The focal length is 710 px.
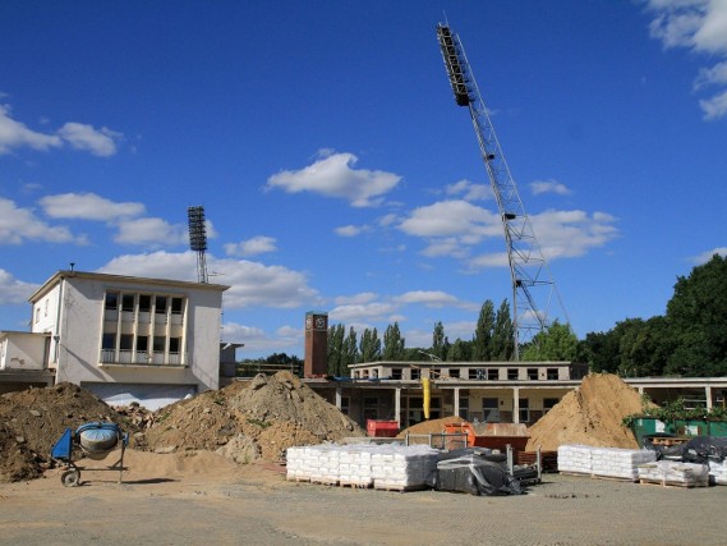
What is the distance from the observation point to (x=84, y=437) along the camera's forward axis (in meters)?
22.2

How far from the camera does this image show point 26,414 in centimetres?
2931

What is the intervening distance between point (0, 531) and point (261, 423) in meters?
20.0

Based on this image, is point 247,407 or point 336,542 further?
point 247,407

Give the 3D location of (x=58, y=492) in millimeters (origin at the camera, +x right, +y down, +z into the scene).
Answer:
(-8855, 6373, 20414)

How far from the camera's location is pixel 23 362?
4276cm

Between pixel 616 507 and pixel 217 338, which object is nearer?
pixel 616 507

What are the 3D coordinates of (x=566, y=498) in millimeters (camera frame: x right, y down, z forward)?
(5716, 6333, 20150)

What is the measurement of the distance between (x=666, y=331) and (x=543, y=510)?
5930 centimetres

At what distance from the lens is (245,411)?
34.8m

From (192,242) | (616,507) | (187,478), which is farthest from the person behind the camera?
(192,242)

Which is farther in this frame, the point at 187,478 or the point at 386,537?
the point at 187,478

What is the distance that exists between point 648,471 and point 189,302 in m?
30.7

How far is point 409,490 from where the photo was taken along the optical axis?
69.5 ft

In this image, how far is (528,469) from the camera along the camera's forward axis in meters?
23.3

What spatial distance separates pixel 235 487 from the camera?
22.3 meters

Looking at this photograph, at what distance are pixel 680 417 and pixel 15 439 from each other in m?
26.6

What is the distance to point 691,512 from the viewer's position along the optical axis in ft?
56.9

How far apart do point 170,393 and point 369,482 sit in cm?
2636

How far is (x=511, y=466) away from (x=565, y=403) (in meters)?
18.1

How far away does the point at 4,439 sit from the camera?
2495 centimetres

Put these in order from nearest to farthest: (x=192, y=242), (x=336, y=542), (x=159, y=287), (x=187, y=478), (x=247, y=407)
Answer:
(x=336, y=542) < (x=187, y=478) < (x=247, y=407) < (x=159, y=287) < (x=192, y=242)

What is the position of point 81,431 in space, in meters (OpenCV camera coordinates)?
(-8.96, 5.03, 22.37)
